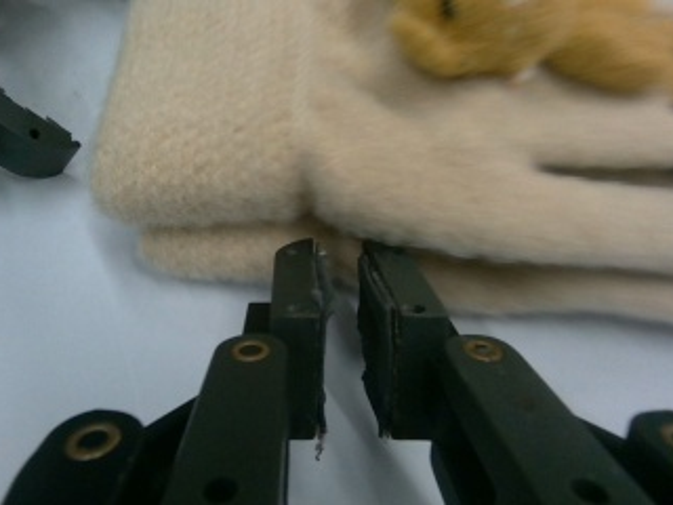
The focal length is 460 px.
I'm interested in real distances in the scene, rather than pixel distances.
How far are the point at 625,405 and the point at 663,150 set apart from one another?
56 mm

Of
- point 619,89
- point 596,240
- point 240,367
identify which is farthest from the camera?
point 619,89

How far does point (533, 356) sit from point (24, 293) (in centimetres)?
13.1

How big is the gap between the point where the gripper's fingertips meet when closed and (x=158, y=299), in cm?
5.0

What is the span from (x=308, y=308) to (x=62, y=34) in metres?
0.177

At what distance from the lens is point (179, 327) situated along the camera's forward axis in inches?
4.67

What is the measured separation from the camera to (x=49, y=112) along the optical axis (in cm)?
15.6

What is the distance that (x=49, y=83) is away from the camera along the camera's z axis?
0.163 meters

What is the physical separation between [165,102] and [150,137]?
0.034ft

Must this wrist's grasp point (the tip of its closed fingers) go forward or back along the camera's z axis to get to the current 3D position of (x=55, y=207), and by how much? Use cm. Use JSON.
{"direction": "forward", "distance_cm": 2.3}

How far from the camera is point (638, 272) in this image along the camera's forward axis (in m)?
0.101

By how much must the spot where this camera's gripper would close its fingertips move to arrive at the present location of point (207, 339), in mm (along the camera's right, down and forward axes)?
(-34, 17, 5)

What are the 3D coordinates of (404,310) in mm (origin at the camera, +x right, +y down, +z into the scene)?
(11, 9, 75)

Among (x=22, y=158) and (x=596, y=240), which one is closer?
(x=596, y=240)

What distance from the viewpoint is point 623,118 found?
0.347 feet

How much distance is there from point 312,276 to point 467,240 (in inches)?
1.21

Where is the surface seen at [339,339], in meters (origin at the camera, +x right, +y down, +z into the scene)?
(0.000, 0.019, 0.101)

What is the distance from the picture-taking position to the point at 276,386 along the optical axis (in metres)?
0.061

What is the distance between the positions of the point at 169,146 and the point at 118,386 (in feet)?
0.199

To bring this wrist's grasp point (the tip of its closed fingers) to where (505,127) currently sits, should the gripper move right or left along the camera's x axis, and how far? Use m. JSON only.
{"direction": "right", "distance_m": 0.037}

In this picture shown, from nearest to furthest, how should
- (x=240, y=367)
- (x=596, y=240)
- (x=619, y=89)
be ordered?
1. (x=240, y=367)
2. (x=596, y=240)
3. (x=619, y=89)

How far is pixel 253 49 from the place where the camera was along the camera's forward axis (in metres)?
0.098

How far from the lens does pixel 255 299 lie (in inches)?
4.21

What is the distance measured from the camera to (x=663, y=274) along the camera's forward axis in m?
0.101

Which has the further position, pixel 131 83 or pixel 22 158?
pixel 22 158

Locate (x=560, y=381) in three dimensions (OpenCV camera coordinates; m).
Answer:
(0.048, 0.028, 0.102)

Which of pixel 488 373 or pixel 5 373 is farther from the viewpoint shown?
pixel 5 373
